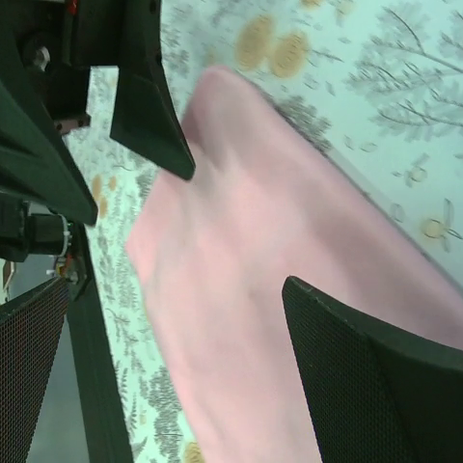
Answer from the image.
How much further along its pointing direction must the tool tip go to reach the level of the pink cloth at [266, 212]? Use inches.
That'd be 3.2 inches.
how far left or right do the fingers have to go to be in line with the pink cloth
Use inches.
For the pink cloth: 2.2 inches to the right.
